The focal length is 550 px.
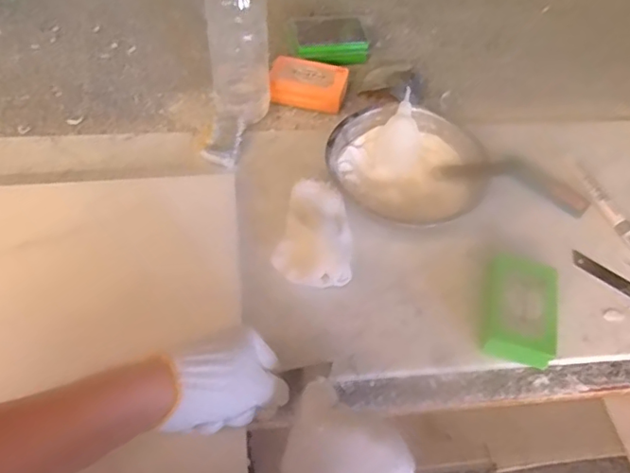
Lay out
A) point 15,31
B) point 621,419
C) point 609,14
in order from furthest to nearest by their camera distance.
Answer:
point 621,419, point 609,14, point 15,31

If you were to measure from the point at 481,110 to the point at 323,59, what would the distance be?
8.24 inches

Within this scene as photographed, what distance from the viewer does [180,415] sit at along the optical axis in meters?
0.358

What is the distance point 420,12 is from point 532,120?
251 mm

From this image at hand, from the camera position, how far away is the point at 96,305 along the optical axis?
501 mm

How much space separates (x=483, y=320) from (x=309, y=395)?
7.34 inches

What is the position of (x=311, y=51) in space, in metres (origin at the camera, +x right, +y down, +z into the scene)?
(-0.004, -0.232, 0.695)

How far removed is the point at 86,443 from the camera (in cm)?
32.0

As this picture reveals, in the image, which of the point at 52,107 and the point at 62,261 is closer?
the point at 62,261

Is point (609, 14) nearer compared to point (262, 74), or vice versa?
point (262, 74)

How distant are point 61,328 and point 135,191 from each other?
0.148 metres

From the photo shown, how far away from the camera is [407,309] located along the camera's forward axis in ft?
1.700

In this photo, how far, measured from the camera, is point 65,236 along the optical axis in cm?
52.4

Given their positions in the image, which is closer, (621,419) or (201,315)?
(201,315)

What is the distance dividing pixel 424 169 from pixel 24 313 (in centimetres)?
41.0

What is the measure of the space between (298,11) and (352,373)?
0.511 metres

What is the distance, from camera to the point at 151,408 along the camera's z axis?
339 mm

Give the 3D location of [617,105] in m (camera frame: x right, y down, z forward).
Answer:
(0.385, -0.167, 0.707)

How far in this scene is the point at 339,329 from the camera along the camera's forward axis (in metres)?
0.504

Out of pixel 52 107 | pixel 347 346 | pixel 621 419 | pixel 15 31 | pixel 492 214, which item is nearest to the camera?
pixel 347 346

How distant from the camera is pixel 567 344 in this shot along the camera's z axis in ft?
1.692

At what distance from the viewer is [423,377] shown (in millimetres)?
489

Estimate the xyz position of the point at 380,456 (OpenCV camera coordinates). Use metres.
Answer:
(0.045, 0.152, 0.382)
